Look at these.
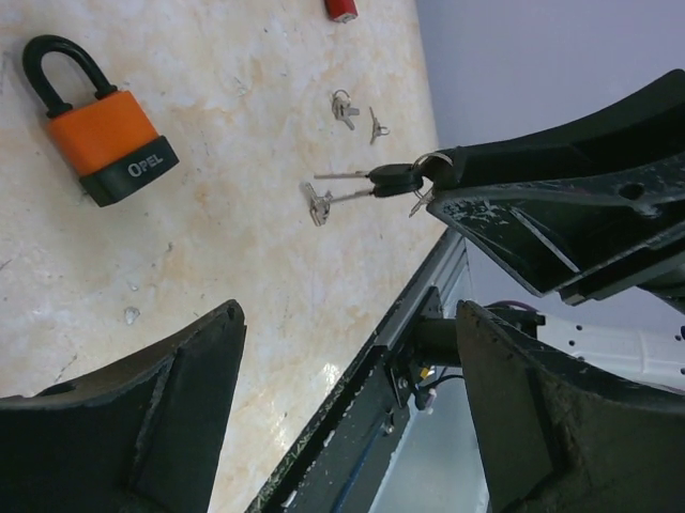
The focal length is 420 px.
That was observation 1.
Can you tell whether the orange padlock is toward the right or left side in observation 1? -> Left.
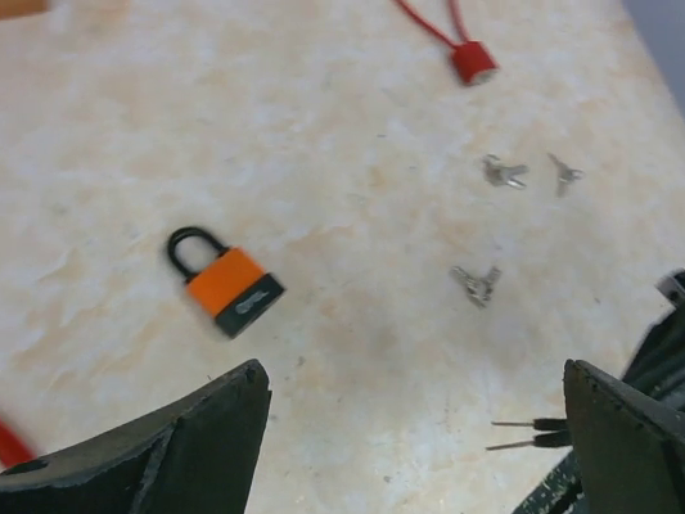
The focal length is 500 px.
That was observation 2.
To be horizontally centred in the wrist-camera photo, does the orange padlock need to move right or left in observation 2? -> Right.
